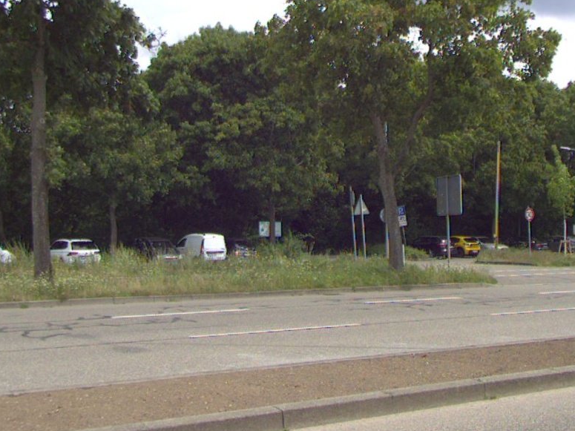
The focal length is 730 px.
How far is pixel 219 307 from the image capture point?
13.5 meters

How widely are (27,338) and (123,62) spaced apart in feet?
41.6

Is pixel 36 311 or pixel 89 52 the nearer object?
pixel 36 311

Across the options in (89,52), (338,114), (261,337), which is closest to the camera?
(261,337)

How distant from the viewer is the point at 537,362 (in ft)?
21.9

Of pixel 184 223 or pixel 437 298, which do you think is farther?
pixel 184 223

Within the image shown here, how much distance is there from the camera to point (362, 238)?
56.9 m

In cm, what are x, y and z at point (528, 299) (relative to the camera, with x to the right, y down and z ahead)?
(491, 165, 1508)

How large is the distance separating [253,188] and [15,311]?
3137cm

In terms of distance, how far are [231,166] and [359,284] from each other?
73.9 ft

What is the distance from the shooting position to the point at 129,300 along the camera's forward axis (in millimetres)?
15597

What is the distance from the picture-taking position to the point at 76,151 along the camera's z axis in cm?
3781

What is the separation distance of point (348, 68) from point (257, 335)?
14.3 meters

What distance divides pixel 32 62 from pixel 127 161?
19171 millimetres

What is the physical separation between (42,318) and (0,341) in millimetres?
2828

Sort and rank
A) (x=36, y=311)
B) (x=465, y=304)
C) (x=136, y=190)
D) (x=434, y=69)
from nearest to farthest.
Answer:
1. (x=36, y=311)
2. (x=465, y=304)
3. (x=434, y=69)
4. (x=136, y=190)

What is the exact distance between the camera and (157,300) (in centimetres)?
1541

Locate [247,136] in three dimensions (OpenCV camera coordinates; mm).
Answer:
(-2582, -4763, 46110)

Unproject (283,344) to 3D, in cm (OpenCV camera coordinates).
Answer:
(-6, 149, 875)

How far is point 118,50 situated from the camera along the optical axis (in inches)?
803

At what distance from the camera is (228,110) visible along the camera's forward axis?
42062 millimetres

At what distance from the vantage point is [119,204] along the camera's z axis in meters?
43.3

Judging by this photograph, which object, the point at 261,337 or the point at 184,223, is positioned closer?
the point at 261,337
